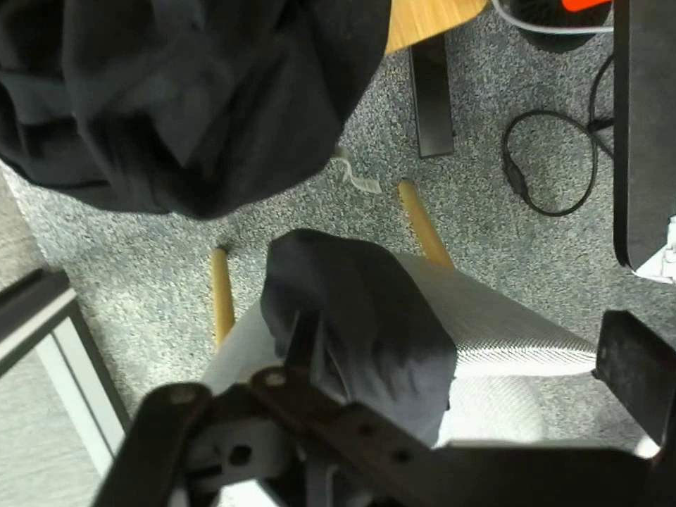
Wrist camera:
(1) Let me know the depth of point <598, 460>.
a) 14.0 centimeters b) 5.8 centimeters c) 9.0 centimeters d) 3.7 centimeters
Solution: c) 9.0 centimeters
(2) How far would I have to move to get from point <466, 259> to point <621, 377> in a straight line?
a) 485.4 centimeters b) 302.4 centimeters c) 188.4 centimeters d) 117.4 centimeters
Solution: d) 117.4 centimeters
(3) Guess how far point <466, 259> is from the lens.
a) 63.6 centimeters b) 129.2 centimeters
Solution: b) 129.2 centimeters
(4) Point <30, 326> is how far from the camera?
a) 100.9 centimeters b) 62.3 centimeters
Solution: a) 100.9 centimeters
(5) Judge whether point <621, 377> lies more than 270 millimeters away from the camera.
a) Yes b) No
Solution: b) No
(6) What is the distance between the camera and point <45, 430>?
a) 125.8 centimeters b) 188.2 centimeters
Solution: a) 125.8 centimeters
